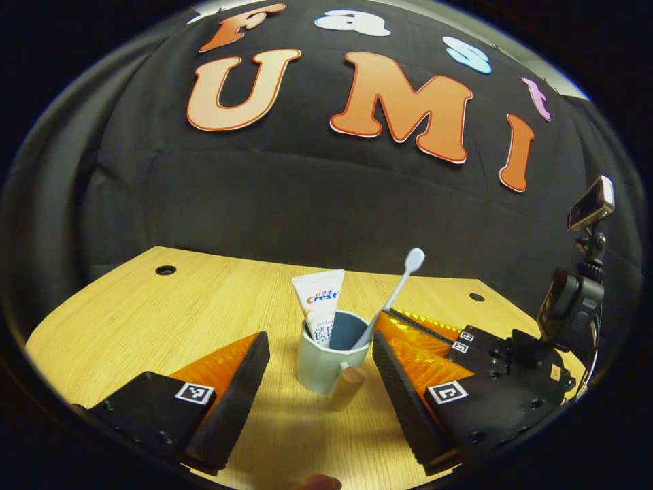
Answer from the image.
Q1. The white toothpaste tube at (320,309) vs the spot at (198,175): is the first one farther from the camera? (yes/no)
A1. no

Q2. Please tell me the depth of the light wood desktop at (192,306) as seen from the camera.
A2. 355 mm

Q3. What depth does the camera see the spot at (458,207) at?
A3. 578 mm

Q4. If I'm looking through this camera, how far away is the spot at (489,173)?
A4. 544 mm

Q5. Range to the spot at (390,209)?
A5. 578 mm

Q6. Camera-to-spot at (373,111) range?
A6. 463 mm

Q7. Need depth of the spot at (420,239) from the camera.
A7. 606 mm

